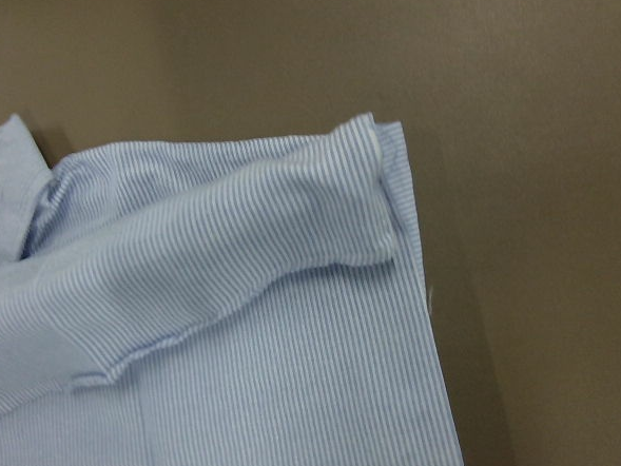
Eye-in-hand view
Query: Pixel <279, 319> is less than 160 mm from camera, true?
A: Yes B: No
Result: B
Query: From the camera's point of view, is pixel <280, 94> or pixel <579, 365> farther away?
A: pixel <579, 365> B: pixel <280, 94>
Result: B
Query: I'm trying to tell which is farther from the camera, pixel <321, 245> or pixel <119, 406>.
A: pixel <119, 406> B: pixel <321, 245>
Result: A
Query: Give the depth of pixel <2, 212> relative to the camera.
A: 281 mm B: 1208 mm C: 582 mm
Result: A
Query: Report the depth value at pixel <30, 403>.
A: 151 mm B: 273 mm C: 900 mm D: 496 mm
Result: B
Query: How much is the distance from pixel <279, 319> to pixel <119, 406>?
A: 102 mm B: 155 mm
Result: A
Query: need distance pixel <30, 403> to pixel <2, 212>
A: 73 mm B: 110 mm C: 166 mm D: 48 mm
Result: B
